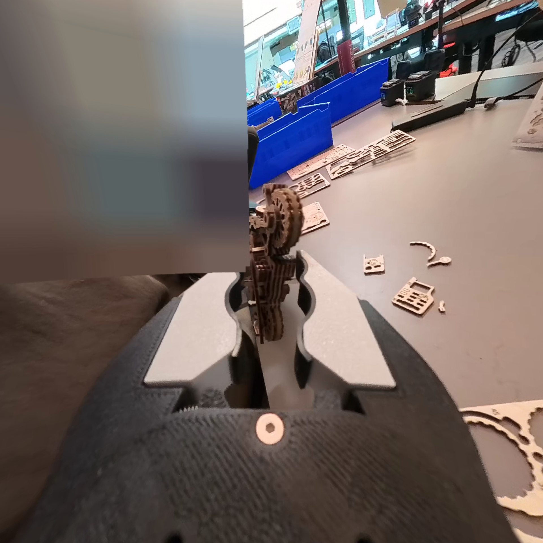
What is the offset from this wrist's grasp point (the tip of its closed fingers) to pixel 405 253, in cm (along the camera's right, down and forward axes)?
(15.5, -0.6, 11.1)

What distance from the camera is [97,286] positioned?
216 millimetres

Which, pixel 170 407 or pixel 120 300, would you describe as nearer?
pixel 170 407

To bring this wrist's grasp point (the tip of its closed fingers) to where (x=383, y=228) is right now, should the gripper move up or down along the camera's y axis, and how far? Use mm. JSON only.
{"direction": "up", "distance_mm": 45}

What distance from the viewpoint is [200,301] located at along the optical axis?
0.298ft

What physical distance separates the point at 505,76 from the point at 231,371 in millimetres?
843

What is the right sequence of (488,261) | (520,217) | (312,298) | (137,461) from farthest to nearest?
(520,217), (488,261), (312,298), (137,461)

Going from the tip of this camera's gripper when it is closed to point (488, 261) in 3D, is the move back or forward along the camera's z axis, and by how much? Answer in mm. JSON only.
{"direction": "forward", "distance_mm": 63}

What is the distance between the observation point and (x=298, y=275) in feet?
0.422

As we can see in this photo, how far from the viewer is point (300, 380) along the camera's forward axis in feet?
0.261

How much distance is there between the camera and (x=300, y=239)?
0.373 meters

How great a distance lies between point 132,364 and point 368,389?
0.222ft

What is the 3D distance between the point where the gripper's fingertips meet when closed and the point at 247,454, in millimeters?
119

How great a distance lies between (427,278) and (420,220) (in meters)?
0.103

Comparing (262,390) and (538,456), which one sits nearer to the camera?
(538,456)

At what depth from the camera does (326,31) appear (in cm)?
442.1

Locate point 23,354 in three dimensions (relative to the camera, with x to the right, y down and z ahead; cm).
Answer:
(-16.3, 5.5, 14.9)

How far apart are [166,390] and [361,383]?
2.09 inches

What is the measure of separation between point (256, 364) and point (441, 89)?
865mm

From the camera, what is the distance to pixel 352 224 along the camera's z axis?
34.6 centimetres

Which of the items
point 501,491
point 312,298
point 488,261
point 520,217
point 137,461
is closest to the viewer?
point 137,461

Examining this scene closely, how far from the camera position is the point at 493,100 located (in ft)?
1.393

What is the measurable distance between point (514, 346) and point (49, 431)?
1.020ft

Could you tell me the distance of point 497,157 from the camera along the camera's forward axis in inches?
12.64

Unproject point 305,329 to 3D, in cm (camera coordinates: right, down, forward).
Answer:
(1.2, 2.0, 7.9)

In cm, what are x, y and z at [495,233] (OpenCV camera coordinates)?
(23.0, -3.9, 23.4)

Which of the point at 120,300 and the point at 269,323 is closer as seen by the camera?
the point at 269,323
